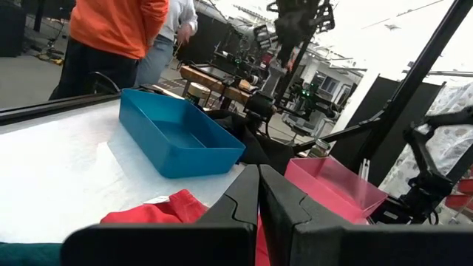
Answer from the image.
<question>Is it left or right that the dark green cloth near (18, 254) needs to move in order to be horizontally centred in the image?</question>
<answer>Right.</answer>
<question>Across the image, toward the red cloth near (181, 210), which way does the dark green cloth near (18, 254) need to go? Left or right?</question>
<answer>Right.</answer>
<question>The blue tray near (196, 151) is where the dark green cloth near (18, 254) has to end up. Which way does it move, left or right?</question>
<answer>Right.</answer>
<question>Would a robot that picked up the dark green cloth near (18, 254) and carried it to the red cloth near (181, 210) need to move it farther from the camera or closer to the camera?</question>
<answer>Farther.</answer>
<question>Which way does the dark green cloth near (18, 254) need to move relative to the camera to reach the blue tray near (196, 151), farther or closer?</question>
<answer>Farther.</answer>
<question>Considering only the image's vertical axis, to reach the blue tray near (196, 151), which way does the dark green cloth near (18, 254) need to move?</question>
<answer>Up.</answer>
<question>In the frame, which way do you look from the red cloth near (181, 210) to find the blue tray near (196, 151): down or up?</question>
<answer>Up.</answer>
